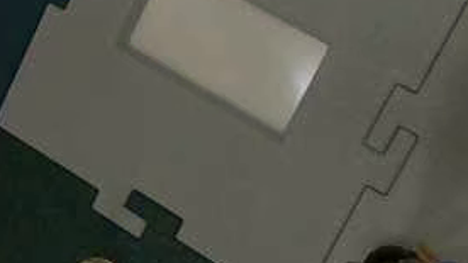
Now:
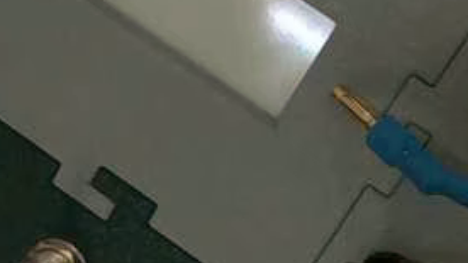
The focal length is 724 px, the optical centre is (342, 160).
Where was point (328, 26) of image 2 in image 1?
[321, 49]
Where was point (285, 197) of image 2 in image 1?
[294, 203]
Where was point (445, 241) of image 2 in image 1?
[439, 232]
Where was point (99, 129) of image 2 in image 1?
[130, 157]
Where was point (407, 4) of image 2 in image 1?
[388, 23]
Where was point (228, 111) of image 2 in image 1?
[240, 130]
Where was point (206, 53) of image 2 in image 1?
[218, 82]
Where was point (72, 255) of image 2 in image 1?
out of view
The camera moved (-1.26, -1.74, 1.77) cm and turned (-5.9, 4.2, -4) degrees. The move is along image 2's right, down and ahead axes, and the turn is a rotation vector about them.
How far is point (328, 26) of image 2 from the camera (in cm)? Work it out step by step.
Same point in image 1: (321, 49)
Lens distortion: small
With the camera's turn undone = (321, 49) rotated by (5.9, -4.2, 4) degrees = (277, -33)
Disparity in y = -33 - 26 = -59 px
Pixels from centre = -33 - 160 = -193 px
Depth = (focal length * move down - pixels from centre * move ahead) / disparity = (724 * (-1.74) - (-193) * 1.77) / (-59) = (-1259.76 - (-341.61)) / (-59) = -918.15 / (-59) = 15.6 cm
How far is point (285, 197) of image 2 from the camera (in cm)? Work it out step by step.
Same point in image 1: (294, 203)
Lens distortion: small
With the camera's turn undone = (294, 203) rotated by (5.9, -4.2, 4) degrees = (240, 123)
Disparity in y = 123 - 197 = -74 px
Pixels from centre = 123 - 160 = -37 px
Depth = (focal length * move down - pixels from centre * move ahead) / disparity = (724 * (-1.74) - (-37) * 1.77) / (-74) = (-1259.76 - (-65.49)) / (-74) = -1194.27 / (-74) = 16.1 cm
